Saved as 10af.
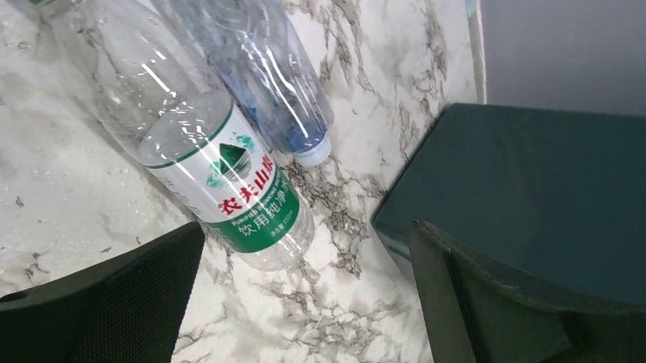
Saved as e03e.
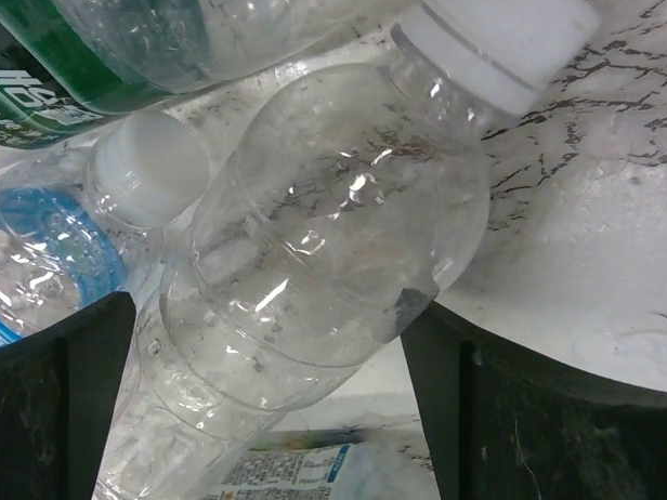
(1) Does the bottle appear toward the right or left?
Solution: left
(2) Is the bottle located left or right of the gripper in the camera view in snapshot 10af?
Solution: left
